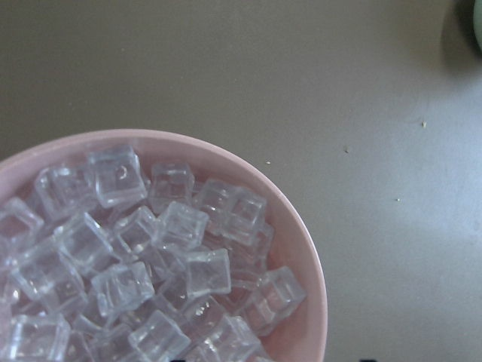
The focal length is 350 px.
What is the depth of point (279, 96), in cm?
29.2
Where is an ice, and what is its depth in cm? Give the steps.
Location: (173, 179)
Endpoints: (150, 188), (192, 188)
Size in pixels = 192 − 150 = 42 px
Real size ≈ 2.3 cm
Distance from the camera = focal length × real size / size in pixels = 350 × 2.3 / 42 = 19.2 cm
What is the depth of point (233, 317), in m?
0.21
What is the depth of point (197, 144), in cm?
17.5
